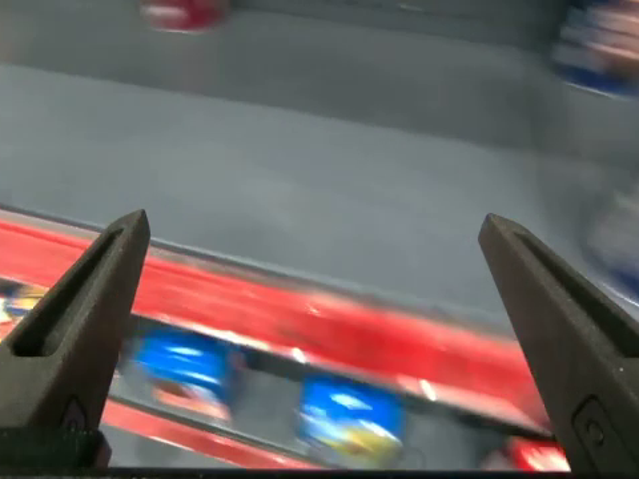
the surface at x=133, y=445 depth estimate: 31.9 in
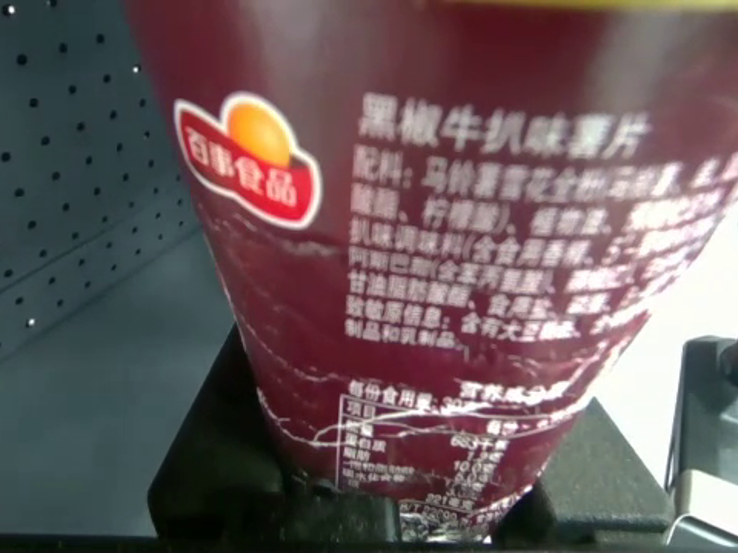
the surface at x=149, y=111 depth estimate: 13.8 in
